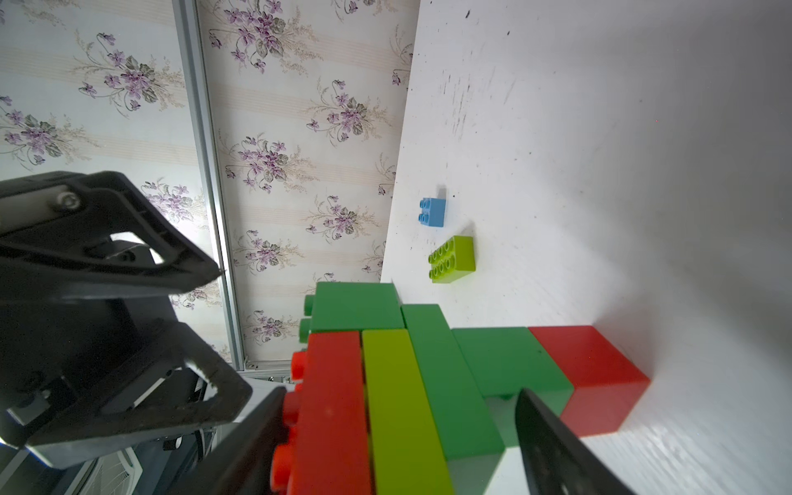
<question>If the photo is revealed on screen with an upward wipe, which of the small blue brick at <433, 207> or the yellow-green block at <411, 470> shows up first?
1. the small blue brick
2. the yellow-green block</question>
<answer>2</answer>
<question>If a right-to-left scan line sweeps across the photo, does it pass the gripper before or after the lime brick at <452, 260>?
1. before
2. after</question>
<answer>2</answer>
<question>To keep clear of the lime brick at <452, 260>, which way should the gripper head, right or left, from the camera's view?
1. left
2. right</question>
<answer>1</answer>
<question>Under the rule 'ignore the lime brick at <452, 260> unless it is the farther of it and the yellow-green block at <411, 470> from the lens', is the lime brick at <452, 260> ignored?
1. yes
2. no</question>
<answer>2</answer>
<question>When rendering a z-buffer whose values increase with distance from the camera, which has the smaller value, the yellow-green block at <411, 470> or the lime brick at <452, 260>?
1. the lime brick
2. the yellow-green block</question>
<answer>2</answer>
